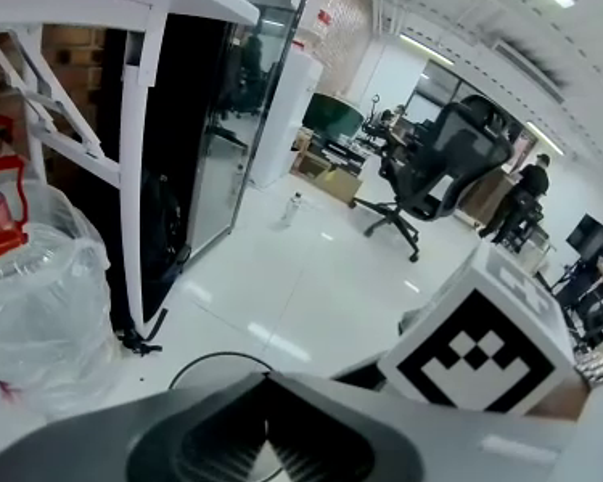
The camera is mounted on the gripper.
Tell me the depth offset from pixel (x=142, y=416) to pixel (x=225, y=39).
A. 3.4 in
B. 14.0 in
C. 28.3 in
D. 6.9 in
B
distance camera pixel (x=221, y=466)
A. 4.4 in
B. 7.7 in
C. 13.4 in
D. 2.5 in
D
Pixel (x=468, y=217) — depth?
A. 90.7 in
B. 53.5 in
C. 260.1 in
D. 153.6 in
D
Tell me how far into the scene pixel (x=330, y=272) sits, measured from the camera.
A. 23.3 in
B. 95.5 in
C. 11.5 in
D. 47.2 in
D
depth from camera for pixel (x=290, y=277)
A. 40.8 in
B. 80.9 in
A
Is pixel (x=386, y=71) less than 93 in away from where the picture was taken?
A. Yes
B. No
B
Could you work out the distance between pixel (x=225, y=39) and pixel (x=142, y=416)?
A. 23.7 in
B. 13.2 in
A
